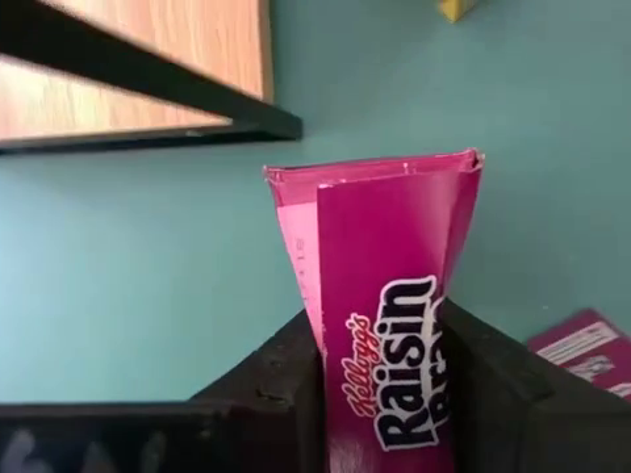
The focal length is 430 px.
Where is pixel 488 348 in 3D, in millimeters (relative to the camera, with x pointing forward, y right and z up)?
(73, 31, -20)

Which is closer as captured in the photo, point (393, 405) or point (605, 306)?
point (393, 405)

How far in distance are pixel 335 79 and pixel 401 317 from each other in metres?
0.152

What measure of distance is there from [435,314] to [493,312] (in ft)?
0.440

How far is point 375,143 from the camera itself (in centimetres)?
19.6

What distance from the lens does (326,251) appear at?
7.3 cm

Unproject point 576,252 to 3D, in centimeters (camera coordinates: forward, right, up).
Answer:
(18.0, 11.5, -0.7)

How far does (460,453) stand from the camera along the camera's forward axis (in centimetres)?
7.8

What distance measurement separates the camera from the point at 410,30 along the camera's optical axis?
18.7 centimetres

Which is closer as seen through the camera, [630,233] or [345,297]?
[345,297]

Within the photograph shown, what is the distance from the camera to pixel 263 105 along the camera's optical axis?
0.507 ft

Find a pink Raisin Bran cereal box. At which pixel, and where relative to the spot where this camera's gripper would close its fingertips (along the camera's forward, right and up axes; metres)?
(380,327), offset (-0.035, -0.006, 0.004)

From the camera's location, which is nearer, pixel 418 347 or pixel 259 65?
pixel 418 347

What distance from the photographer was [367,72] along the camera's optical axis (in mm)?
194

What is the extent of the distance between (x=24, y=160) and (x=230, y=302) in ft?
0.458

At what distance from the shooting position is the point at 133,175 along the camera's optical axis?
22.7 cm

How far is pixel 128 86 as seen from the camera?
86mm

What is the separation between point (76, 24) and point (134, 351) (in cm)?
19.6
